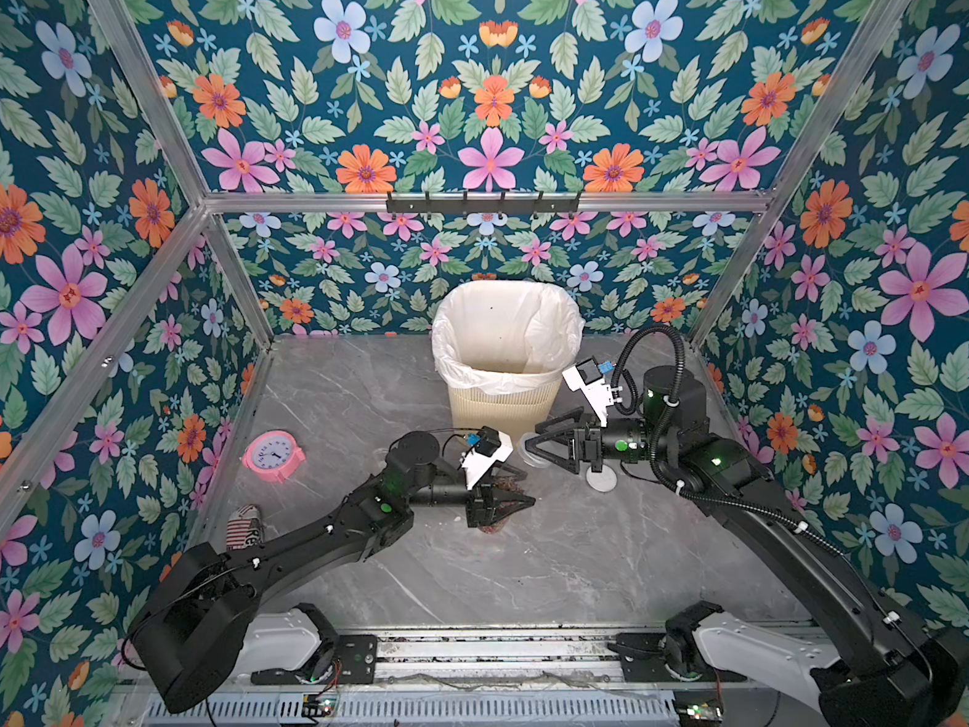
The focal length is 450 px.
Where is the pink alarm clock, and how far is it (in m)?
(273, 456), 0.973 m
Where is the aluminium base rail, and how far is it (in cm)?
(422, 677), 73.6 cm
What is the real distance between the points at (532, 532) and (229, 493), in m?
0.64
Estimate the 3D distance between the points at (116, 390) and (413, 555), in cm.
58.9
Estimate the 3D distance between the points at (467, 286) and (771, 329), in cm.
67.4
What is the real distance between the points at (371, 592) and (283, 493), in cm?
28.5
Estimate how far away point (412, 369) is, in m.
1.16
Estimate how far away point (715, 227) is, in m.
1.01
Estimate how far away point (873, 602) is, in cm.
41.2
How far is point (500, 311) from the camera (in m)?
0.94
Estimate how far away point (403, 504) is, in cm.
62.2
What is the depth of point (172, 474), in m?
0.89
